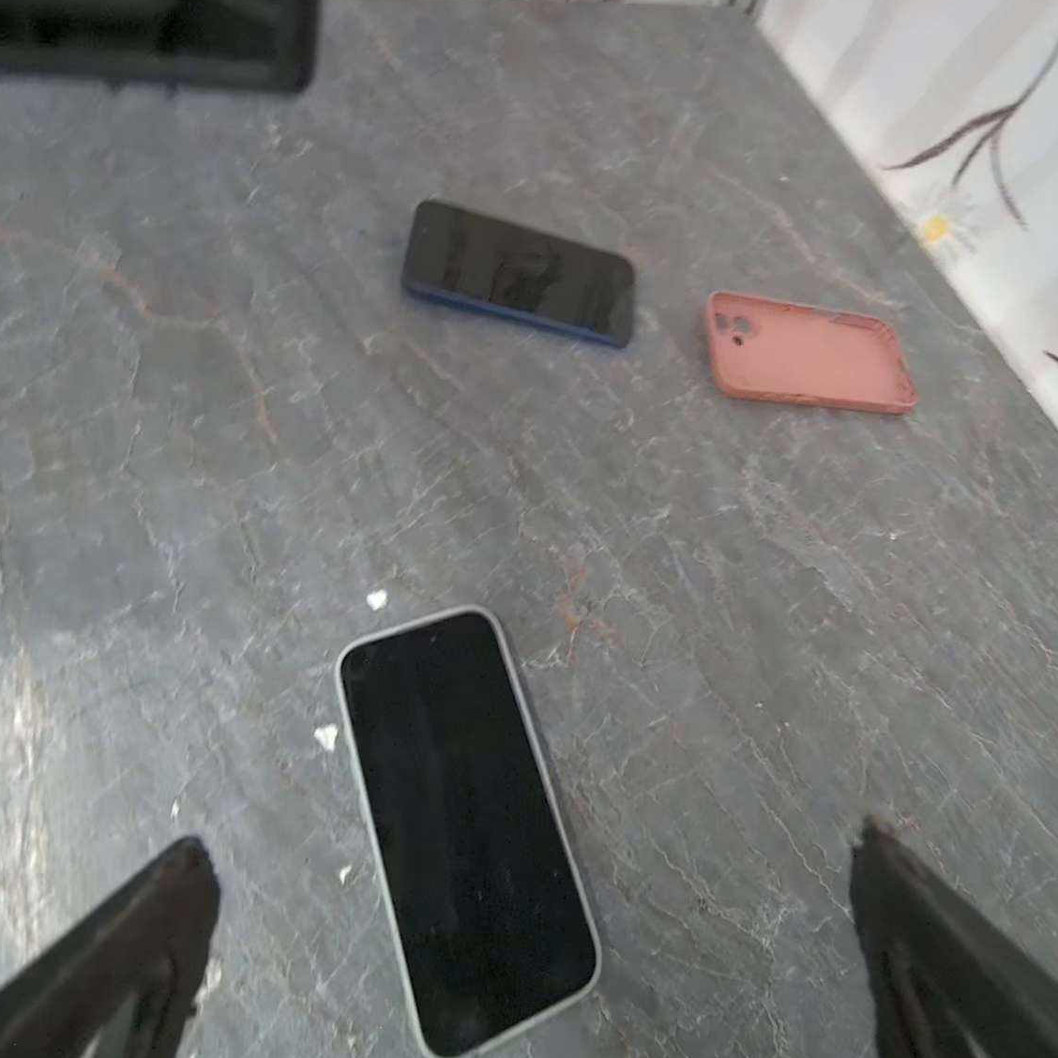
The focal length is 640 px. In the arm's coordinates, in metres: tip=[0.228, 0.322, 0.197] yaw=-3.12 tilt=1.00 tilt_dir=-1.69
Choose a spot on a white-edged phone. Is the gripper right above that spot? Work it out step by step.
White-edged phone: pixel (460, 752)
Where the gripper would land: (420, 894)
Gap right in the image ≈ 0.013 m
Gap up in the image ≈ 0.049 m
Image right, in the arm's axes = (cos(yaw), sin(yaw)) = (cos(-3.12), sin(-3.12)) = (-1.000, -0.022)
Image up, in the arm's axes = (-sin(yaw), cos(yaw)) = (0.022, -1.000)
Move = gap right × image right + gap up × image up = 0.013 × (-1.000, -0.022) + 0.049 × (0.022, -1.000) = (-0.012, -0.049) m
New position = tip + move = (0.228, 0.322) + (-0.012, -0.049) = (0.216, 0.273) m
Distance to move = √((-0.012)² + (-0.049)²) = 0.050 m
Lined up (within 0.02 m)? 0.050 ≥ 0.02, so no
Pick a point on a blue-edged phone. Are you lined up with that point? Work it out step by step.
Blue-edged phone: pixel (520, 276)
Where the gripper would land: (420, 894)
Gap right in the image ≈ 0.037 m
Gap up in the image ≈ 0.316 m
Image right, in the arm's axes = (cos(yaw), sin(yaw)) = (cos(-3.12), sin(-3.12)) = (-1.000, -0.022)
Image up, in the arm's axes = (-sin(yaw), cos(yaw)) = (0.022, -1.000)
Move = gap right × image right + gap up × image up = 0.037 × (-1.000, -0.022) + 0.316 × (0.022, -1.000) = (-0.030, -0.317) m
New position = tip + move = (0.228, 0.322) + (-0.030, -0.317) = (0.198, 0.005) m
Distance to move = √((-0.030)² + (-0.317)²) = 0.318 m
Lined up (within 0.02 m)? 0.318 ≥ 0.02, so no
